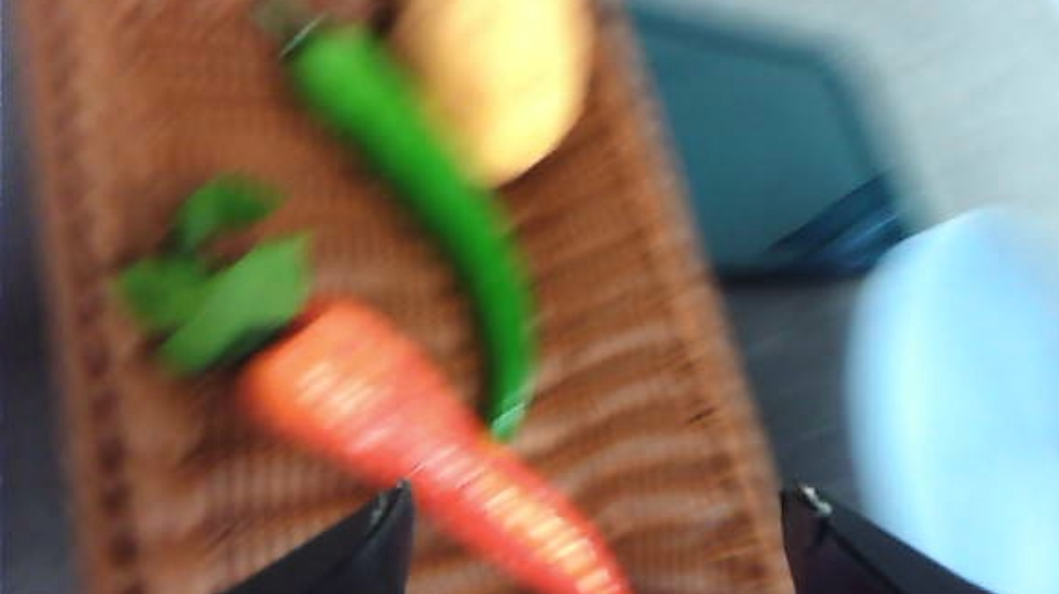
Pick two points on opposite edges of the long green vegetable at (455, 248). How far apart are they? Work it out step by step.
Real span ≈ 13.7 cm
Edge pixels: (329, 26), (531, 381)
Span in pixels = √((531 - 329)² + (381 - 26)²) = 408 px
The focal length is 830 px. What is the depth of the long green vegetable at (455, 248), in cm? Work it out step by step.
Distance from the camera = focal length · real span / span in pixels = 830 · 13.7 / 408 = 27.9 cm
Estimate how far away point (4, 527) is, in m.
0.21
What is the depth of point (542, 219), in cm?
32.6
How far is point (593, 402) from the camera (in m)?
0.31
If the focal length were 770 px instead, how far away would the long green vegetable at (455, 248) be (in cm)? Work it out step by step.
Distance from the camera = focal length · real span / span in pixels = 770 · 13.7 / 408 = 25.9 cm
